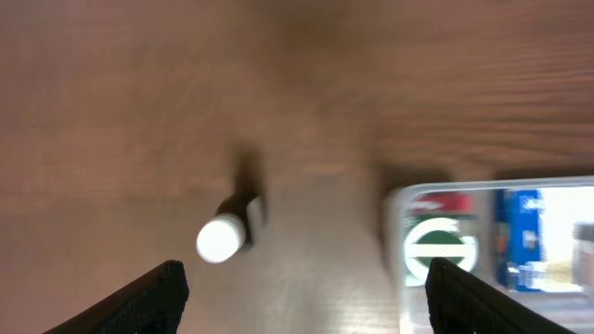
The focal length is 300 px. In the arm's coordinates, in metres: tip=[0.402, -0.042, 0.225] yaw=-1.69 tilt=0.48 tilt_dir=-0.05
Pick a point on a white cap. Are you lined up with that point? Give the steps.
White cap: at (221, 236)
Where the gripper would land: (306, 203)
Offset right in the picture ≈ -0.061 m
Offset up in the picture ≈ -0.014 m
Picture right, in the arm's axes = (cos(yaw), sin(yaw)) = (cos(-1.69), sin(-1.69)) = (-0.119, -0.993)
Picture up, in the arm's axes = (-sin(yaw), cos(yaw)) = (0.993, -0.119)
Move = offset right * picture right + offset up * picture up = -0.061 * (-0.119, -0.993) + (-0.014) * (0.993, -0.119) = (-0.007, 0.062) m
Target = tip + move = (0.402, -0.042) + (-0.007, 0.062) = (0.395, 0.020) m
Distance to move = sqrt((-0.007)^2 + 0.062^2) = 0.062 m
Lined up (within 0.02 m)? 0.062 >= 0.02, so no
